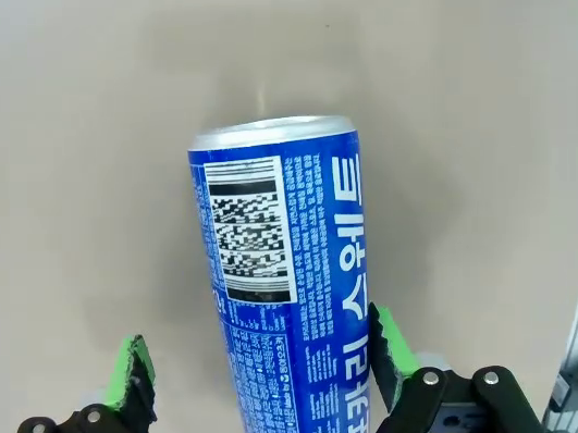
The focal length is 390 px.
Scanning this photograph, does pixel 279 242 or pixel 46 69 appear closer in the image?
pixel 279 242

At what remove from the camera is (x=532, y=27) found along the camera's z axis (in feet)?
0.476

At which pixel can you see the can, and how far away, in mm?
(289, 304), 108 mm

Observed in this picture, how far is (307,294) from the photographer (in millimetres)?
108

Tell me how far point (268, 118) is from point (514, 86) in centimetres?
11.2

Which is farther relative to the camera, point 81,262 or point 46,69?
point 81,262

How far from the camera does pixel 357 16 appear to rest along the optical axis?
0.462 ft

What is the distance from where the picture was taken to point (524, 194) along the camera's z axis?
0.537 feet

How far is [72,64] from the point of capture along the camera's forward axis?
13.5 centimetres

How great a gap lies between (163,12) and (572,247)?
22.5 centimetres

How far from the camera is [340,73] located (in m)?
0.146

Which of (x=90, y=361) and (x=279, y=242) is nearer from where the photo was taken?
(x=279, y=242)

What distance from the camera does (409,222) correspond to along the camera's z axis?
0.533ft

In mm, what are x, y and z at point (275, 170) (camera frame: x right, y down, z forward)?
(-3, -12, 100)

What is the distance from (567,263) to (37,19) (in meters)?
0.283

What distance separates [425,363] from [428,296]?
6.5 cm

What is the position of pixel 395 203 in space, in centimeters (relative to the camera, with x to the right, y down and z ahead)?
(4.4, -0.5, 16.0)

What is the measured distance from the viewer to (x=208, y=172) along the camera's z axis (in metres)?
0.105
